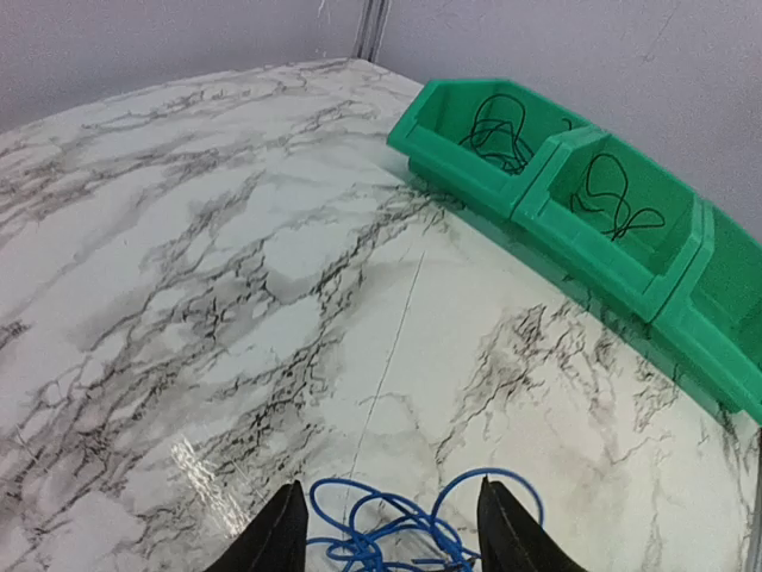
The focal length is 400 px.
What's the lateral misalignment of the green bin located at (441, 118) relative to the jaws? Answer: Right 0.044 meters.
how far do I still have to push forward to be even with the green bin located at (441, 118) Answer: 0.301 meters.
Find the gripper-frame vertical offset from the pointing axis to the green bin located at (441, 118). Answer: Up 0.090 meters.
